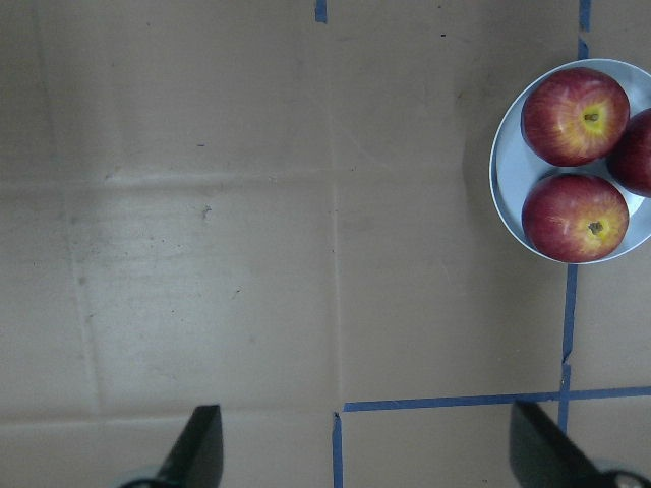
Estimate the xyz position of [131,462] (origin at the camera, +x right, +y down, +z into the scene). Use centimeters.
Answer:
(-20.3, 22.5, 48.9)

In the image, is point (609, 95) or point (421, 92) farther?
point (421, 92)

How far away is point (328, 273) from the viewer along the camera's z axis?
0.46m

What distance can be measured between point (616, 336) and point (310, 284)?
1.034 feet

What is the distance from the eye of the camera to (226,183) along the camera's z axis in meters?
0.44

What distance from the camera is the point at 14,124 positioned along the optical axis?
0.42m

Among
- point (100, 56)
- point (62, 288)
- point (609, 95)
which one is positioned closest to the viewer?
point (609, 95)

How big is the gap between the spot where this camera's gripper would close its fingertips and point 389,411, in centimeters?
34.9

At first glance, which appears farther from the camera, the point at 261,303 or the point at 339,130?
the point at 261,303

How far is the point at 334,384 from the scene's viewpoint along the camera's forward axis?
1.573 feet

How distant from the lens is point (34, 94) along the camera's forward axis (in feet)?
1.37

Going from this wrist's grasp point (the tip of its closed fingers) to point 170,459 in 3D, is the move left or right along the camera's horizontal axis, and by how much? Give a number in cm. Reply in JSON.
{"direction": "left", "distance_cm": 5.0}

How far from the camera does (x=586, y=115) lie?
1.200 feet

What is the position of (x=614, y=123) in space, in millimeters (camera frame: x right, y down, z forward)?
(226, -96, 369)

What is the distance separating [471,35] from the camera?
41.8cm

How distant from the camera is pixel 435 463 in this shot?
49.9cm

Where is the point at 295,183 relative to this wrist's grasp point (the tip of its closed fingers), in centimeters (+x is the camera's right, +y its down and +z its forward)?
(-4.1, -11.6, 27.9)

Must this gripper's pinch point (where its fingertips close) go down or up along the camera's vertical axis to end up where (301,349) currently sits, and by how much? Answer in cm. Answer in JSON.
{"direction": "down", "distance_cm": 4.6}

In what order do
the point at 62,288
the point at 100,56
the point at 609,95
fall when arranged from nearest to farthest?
the point at 609,95
the point at 100,56
the point at 62,288

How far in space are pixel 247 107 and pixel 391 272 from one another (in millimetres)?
205

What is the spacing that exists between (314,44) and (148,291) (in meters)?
0.28

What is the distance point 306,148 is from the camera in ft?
1.42

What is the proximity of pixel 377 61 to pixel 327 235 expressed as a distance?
0.16m

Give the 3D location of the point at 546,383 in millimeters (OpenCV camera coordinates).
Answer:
(226, 143, 485)

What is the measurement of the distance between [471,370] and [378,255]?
154 mm

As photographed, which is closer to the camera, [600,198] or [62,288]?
[600,198]

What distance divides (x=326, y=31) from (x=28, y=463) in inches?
20.55
